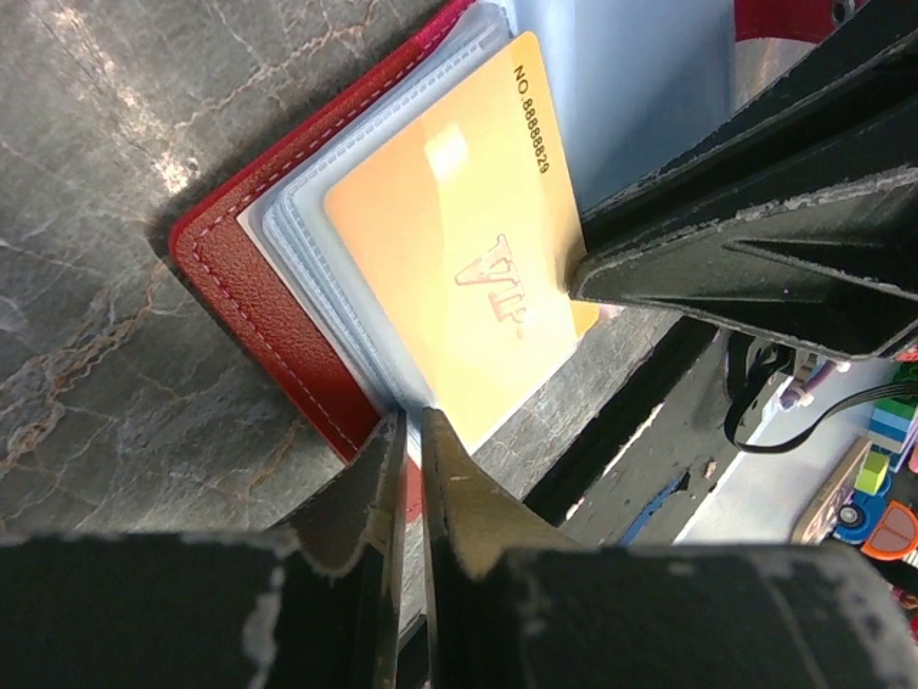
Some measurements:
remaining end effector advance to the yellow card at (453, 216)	0.020m
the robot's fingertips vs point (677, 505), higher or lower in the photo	higher
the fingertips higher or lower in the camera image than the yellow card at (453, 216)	lower
